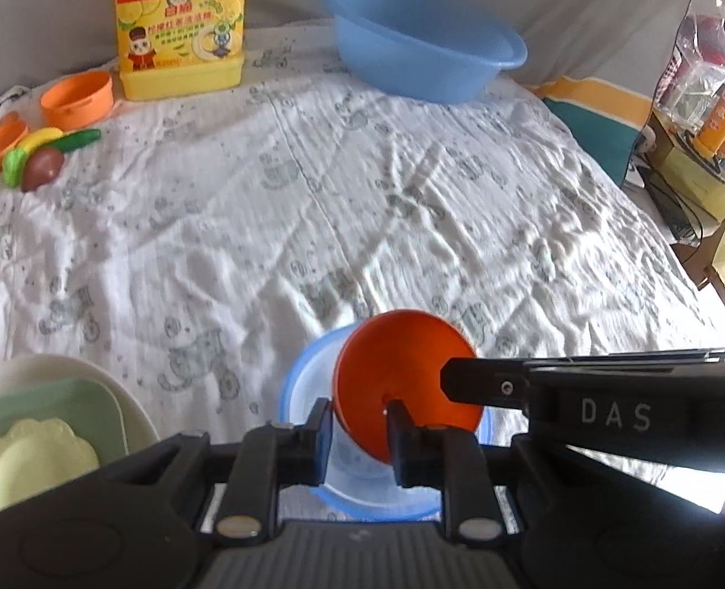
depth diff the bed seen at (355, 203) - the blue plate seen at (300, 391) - 0.14 meters
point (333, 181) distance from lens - 0.36 meters
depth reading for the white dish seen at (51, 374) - 0.19 meters
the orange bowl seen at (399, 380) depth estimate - 0.16 meters
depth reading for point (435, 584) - 0.05 meters
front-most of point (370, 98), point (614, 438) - point (614, 438)
